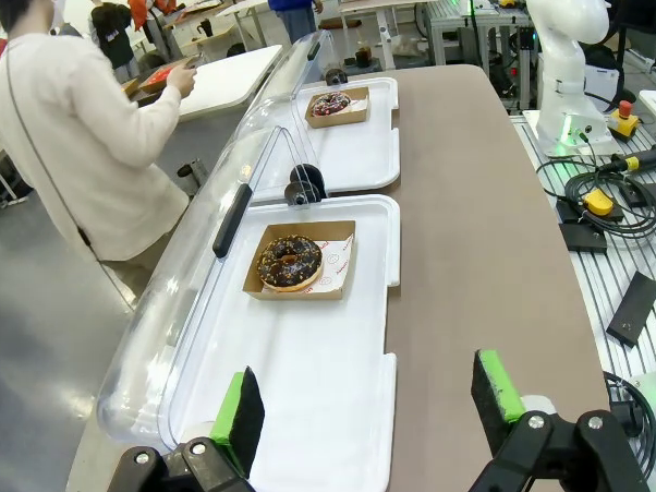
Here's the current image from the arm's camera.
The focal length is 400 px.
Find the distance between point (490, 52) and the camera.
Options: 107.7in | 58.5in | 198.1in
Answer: 107.7in
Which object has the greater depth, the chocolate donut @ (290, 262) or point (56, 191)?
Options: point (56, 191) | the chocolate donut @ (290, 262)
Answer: point (56, 191)
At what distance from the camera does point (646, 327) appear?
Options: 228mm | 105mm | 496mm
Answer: 496mm
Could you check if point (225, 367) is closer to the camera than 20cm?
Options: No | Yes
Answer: No
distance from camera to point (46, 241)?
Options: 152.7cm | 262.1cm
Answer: 262.1cm
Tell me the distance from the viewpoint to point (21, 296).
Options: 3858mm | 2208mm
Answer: 2208mm
